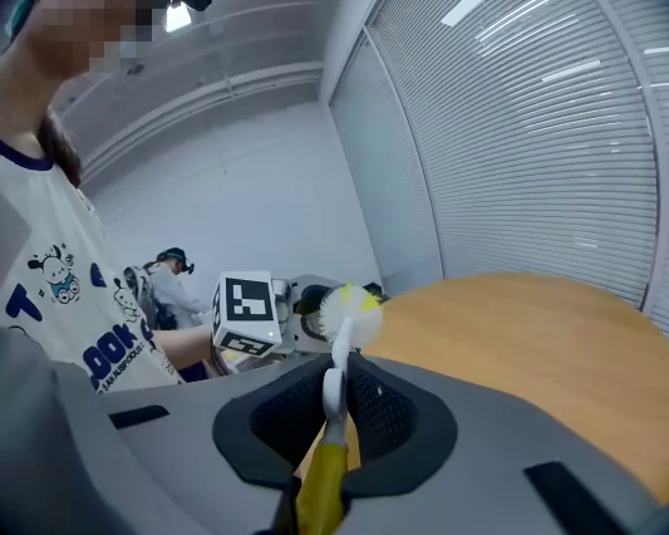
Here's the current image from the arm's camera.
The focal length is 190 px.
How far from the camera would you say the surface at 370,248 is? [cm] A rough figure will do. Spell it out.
Two hundred twenty centimetres
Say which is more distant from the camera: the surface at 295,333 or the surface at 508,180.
The surface at 508,180
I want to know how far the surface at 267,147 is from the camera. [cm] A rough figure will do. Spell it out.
One hundred eighty-seven centimetres
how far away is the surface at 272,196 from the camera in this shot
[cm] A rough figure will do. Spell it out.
One hundred ninety-seven centimetres
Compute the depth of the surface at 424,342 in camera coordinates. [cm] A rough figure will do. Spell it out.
Forty-nine centimetres
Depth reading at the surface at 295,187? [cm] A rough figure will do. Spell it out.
One hundred ninety-eight centimetres
